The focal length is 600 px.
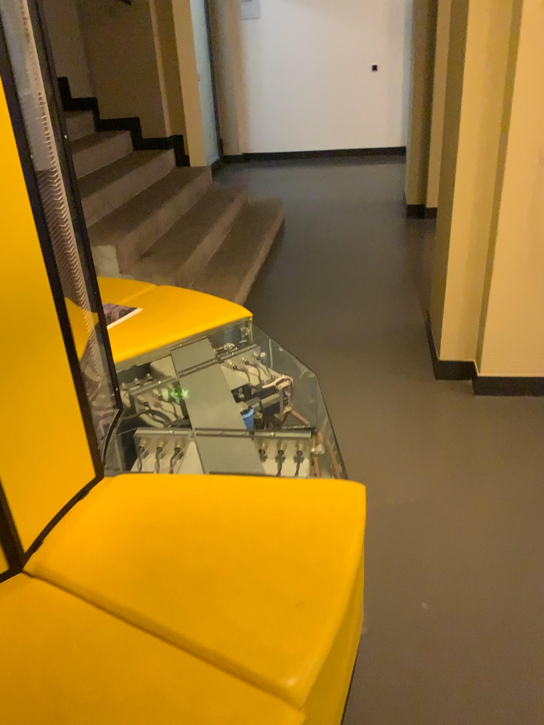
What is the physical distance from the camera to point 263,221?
4637 mm

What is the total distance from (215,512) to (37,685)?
0.43m

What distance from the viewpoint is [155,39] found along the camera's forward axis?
4.54 m

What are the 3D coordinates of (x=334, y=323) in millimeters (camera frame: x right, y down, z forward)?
(337, -169, 3203)

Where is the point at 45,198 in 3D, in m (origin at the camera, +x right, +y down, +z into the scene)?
(-0.43, -0.30, 1.15)

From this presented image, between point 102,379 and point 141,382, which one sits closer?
point 102,379

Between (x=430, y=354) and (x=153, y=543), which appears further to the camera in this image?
(x=430, y=354)

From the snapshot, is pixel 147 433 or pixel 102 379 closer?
pixel 102 379

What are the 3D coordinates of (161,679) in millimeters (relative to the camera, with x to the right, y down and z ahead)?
(-164, 489, 907)

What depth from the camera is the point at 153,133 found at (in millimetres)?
4887

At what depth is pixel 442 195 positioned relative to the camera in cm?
237

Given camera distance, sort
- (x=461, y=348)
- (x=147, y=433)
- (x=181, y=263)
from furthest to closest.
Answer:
(x=181, y=263) → (x=461, y=348) → (x=147, y=433)

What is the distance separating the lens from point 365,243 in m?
4.33

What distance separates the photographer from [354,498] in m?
1.24

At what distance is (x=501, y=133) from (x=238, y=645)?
1.84 metres

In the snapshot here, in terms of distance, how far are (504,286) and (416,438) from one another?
2.17 ft

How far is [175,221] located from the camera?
159 inches

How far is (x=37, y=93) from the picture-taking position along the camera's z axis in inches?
45.1

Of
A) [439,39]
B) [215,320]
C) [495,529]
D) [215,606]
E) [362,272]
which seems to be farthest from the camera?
[439,39]

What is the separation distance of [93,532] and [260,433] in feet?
1.65

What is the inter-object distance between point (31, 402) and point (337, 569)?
647 millimetres

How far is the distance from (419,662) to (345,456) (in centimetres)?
84

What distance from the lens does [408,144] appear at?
16.0ft
